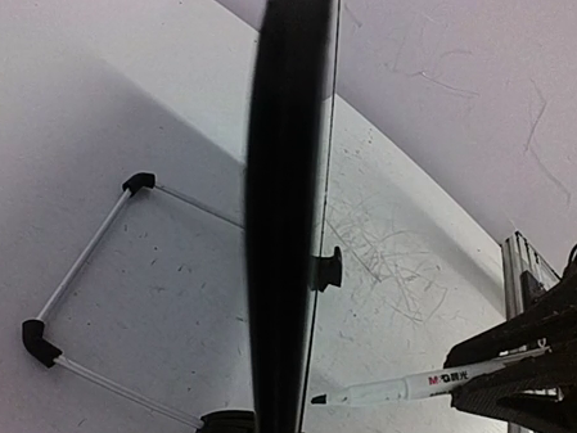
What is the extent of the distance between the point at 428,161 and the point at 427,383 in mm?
601

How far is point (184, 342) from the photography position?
0.24 metres

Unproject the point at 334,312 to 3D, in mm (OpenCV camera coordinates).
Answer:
(36, 74, 332)

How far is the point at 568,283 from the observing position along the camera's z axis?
0.518 feet

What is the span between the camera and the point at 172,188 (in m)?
0.33

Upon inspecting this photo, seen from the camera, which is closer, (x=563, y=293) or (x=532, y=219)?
(x=563, y=293)

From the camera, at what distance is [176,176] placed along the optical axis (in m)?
0.34

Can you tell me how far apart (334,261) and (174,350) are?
14.7cm

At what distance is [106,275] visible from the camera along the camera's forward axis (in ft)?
0.80

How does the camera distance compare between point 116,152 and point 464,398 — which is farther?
point 116,152

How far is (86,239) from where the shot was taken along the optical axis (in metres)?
0.25

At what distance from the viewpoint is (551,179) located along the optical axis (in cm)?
62.0

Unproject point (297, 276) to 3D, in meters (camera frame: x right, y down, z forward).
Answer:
(0.001, 0.006, 0.043)

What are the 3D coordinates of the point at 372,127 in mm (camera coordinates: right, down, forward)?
(129, -138, 662)

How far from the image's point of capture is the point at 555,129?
1.936ft

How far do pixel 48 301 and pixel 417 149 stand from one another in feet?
2.02

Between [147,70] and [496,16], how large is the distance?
503 mm

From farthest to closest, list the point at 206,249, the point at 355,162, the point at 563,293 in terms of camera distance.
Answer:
the point at 355,162 > the point at 206,249 > the point at 563,293

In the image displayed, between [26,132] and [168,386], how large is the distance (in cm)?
20.7

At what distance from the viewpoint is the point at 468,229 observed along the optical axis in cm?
62.5

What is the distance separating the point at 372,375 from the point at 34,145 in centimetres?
29.8

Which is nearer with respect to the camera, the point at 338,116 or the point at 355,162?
the point at 355,162

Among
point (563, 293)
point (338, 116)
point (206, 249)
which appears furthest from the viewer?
point (338, 116)
